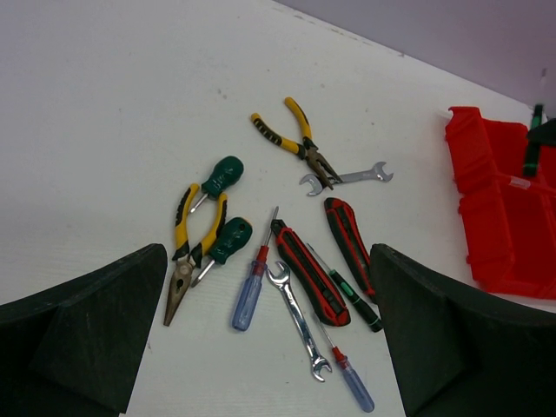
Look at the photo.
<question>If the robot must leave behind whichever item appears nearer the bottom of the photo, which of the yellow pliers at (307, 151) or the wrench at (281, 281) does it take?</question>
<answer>The yellow pliers</answer>
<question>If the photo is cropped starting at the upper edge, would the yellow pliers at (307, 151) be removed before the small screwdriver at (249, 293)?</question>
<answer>Yes</answer>
